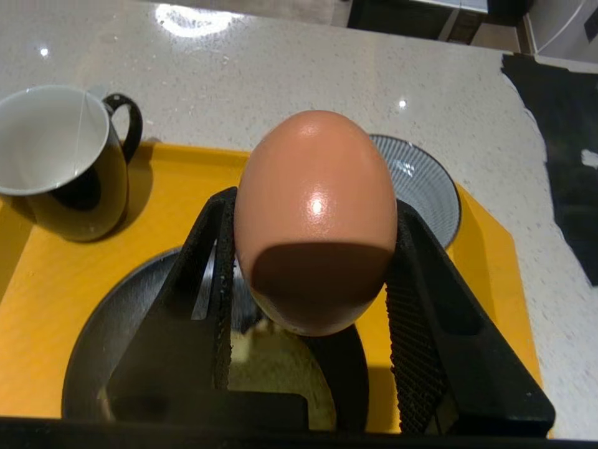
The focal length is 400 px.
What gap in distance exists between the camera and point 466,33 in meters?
1.530

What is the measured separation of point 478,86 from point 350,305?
431mm

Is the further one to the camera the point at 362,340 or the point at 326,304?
the point at 362,340

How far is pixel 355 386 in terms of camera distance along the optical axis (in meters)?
0.270

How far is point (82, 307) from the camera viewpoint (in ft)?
0.942

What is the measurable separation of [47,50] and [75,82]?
0.058 meters

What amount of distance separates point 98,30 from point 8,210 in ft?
0.788

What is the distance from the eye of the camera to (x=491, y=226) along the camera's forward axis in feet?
1.089

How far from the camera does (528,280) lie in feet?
1.136

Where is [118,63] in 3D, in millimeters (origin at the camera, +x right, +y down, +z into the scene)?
(-187, -166, 402)

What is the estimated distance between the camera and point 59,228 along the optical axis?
0.268 m

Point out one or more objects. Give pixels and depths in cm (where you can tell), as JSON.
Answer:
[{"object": "egg", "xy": [314, 219]}, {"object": "black plate", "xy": [120, 324], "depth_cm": 27.1}]

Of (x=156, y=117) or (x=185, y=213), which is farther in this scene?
(x=156, y=117)

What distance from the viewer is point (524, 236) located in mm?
367

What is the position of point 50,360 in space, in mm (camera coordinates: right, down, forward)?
(-173, 95, 268)

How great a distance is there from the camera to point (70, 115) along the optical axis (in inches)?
10.10

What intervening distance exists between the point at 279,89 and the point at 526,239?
27.0cm

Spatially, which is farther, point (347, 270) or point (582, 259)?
point (582, 259)
